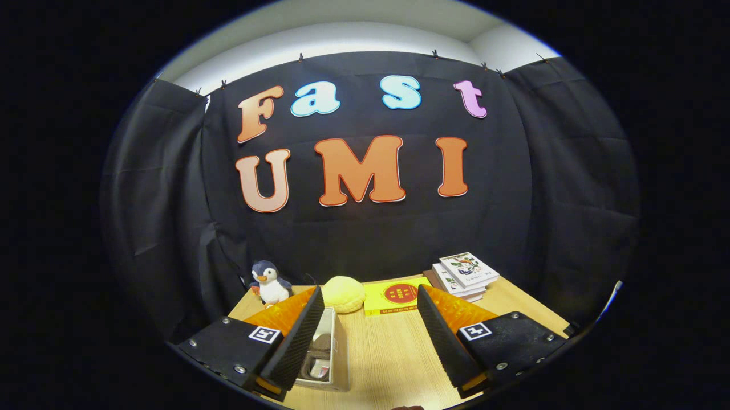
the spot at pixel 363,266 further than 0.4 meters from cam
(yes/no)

Yes.

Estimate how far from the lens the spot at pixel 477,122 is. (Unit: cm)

That's 72.9 centimeters.

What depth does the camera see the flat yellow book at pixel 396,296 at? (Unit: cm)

Looks like 60.6 centimeters.

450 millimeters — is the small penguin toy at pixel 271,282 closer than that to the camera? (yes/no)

No.

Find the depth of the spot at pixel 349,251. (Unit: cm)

It's roughly 81.9 centimeters from the lens.

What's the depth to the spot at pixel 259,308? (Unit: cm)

About 56.4 centimeters from the camera.

